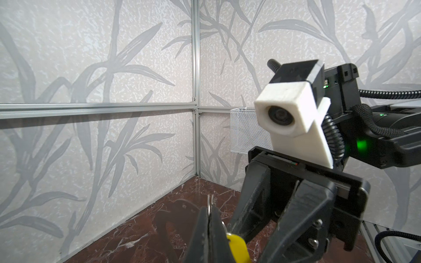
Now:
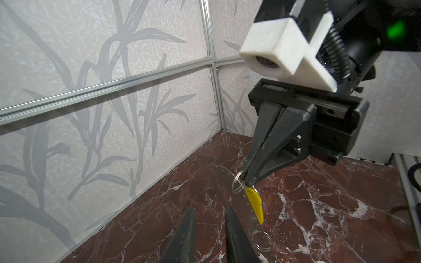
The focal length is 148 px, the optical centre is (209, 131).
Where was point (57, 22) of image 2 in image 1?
[43, 35]
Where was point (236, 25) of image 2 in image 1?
[221, 82]
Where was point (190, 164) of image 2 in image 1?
[154, 213]
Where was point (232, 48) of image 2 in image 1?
[216, 100]
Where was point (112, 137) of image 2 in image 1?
[62, 167]
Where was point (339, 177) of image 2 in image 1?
hidden
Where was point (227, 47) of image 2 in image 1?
[211, 97]
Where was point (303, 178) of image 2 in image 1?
hidden
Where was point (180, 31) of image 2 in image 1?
[171, 75]
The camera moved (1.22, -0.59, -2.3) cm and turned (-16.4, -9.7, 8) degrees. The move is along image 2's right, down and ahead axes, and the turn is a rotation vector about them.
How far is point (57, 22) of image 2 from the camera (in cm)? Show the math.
Match in image 1: (43, 35)
Lens distortion: small, but non-square pixels can throw off triangulation
Estimated depth ≈ 38.3 cm
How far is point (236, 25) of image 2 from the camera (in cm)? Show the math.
Match in image 1: (221, 82)
Lens distortion: small, but non-square pixels can throw off triangulation
Estimated depth ≈ 67.6 cm
